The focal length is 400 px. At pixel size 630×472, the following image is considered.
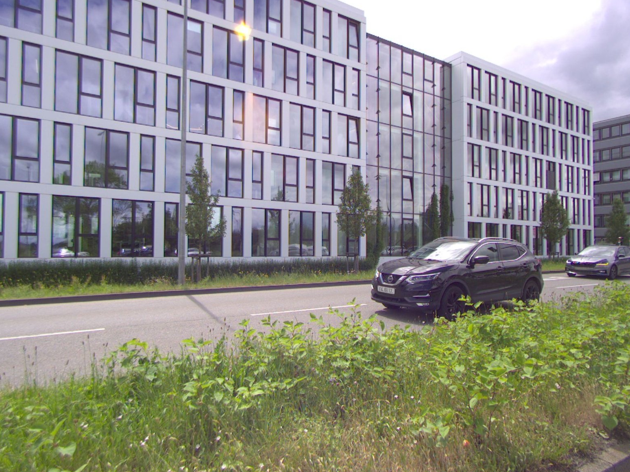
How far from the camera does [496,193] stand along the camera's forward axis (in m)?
40.2

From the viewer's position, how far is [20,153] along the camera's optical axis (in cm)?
1844

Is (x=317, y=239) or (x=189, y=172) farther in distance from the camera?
(x=317, y=239)

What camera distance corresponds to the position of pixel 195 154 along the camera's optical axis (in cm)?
1899

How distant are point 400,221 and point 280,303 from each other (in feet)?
87.6

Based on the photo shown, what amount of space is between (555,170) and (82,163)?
47868mm

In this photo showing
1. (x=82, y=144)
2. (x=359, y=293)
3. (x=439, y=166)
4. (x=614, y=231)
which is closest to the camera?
(x=359, y=293)

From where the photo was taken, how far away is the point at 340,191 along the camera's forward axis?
2401cm

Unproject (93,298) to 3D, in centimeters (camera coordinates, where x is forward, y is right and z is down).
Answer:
(916, -523, 142)

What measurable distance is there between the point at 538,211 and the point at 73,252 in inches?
1402

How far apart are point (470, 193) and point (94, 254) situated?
104ft

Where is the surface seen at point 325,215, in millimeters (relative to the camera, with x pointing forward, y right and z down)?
(28946, 766, -1433)

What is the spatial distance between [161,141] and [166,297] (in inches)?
585

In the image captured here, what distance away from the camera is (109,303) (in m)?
8.85

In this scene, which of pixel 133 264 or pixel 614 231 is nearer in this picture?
pixel 133 264

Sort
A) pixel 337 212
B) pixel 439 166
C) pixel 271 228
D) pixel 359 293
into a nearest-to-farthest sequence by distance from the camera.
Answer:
1. pixel 359 293
2. pixel 337 212
3. pixel 271 228
4. pixel 439 166

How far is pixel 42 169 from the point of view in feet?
61.5

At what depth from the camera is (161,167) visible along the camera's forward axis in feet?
72.0

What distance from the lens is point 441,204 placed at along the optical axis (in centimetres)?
3726

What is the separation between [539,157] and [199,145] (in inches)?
1495

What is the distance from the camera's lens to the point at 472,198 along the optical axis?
38.0m

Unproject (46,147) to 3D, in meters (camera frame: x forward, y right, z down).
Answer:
(18.85, -13.09, -4.15)
